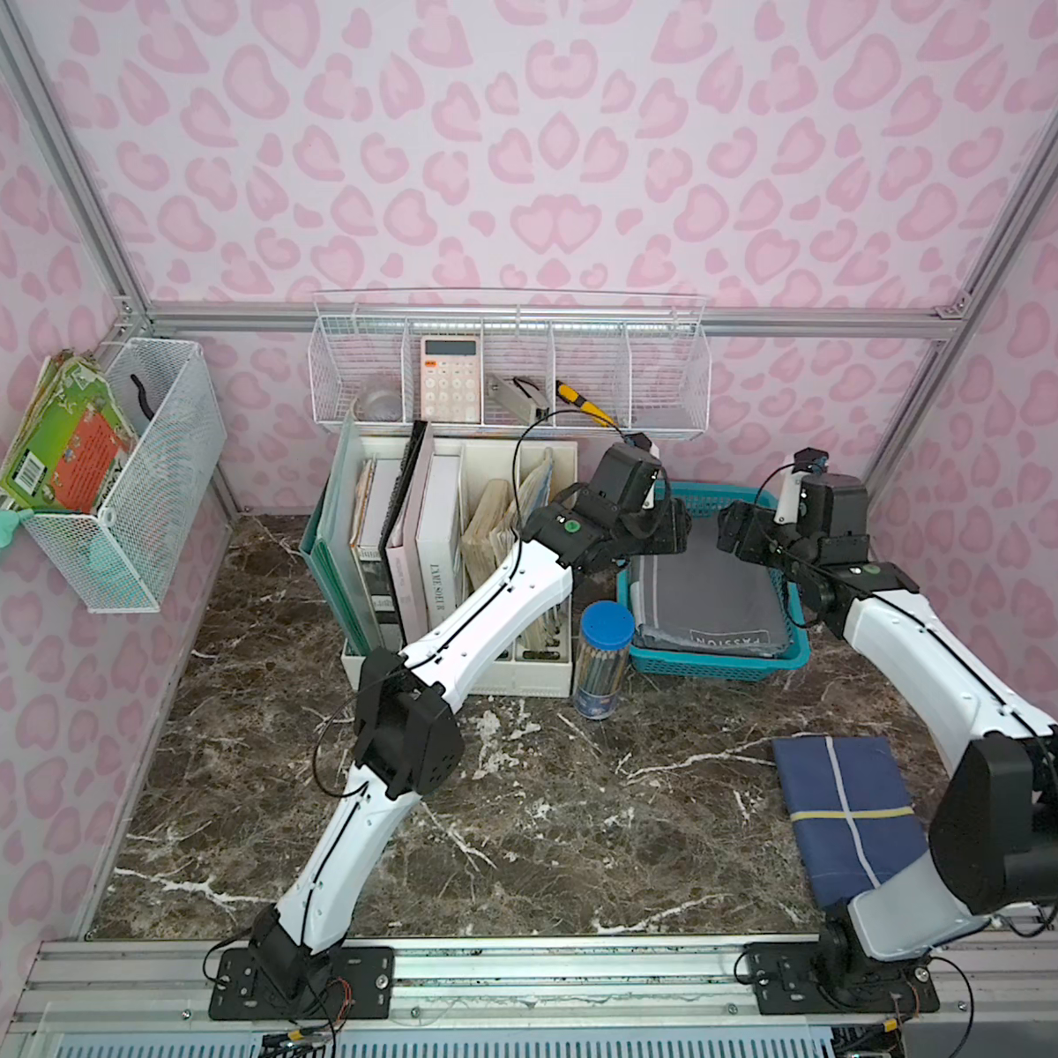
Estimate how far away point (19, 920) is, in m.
0.76
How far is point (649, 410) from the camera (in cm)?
103.3
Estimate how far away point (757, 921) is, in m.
0.79
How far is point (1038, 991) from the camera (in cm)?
73.7
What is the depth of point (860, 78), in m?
0.77
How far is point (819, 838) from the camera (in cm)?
84.3
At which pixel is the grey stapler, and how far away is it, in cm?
(518, 396), 100.9 cm
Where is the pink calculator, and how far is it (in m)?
(450, 364), 0.965 m
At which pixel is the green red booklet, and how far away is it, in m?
(72, 437), 0.745 m
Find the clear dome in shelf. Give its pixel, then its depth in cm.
(384, 406), 99.9 cm
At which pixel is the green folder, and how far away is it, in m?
(335, 548), 0.776 m
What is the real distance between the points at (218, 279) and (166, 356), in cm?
15.0
